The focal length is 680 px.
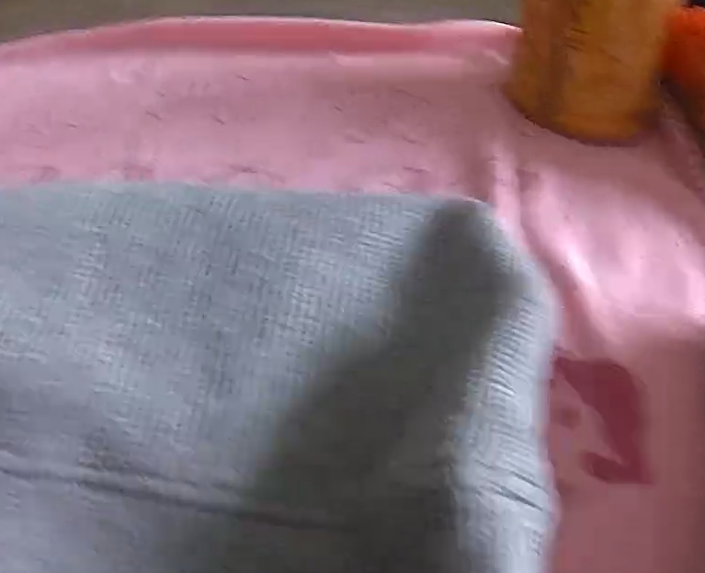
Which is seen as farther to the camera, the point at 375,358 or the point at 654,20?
the point at 654,20

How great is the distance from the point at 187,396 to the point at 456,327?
2.95 inches

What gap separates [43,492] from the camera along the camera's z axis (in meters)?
0.156

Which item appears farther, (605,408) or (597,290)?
(597,290)

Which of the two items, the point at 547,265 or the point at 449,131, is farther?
the point at 449,131

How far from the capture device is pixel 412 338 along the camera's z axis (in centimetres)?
18.6

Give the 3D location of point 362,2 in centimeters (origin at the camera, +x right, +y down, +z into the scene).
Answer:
(3.4, -74.5, 167.0)

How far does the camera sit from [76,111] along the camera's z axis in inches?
14.60

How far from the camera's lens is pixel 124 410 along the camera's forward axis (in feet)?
0.562

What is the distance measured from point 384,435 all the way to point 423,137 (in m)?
0.221

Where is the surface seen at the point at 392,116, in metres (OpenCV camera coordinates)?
(0.022, -0.094, 0.366)

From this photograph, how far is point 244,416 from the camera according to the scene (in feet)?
0.568

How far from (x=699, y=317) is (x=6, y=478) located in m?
0.265

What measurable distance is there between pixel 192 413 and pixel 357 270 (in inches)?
2.57

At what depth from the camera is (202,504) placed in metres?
0.157

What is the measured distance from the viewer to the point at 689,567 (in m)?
0.180

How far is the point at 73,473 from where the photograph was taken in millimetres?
160

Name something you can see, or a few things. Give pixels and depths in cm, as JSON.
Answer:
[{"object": "orange bottle", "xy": [593, 17], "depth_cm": 31.8}, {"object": "grey knit", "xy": [79, 374], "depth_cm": 17.7}]
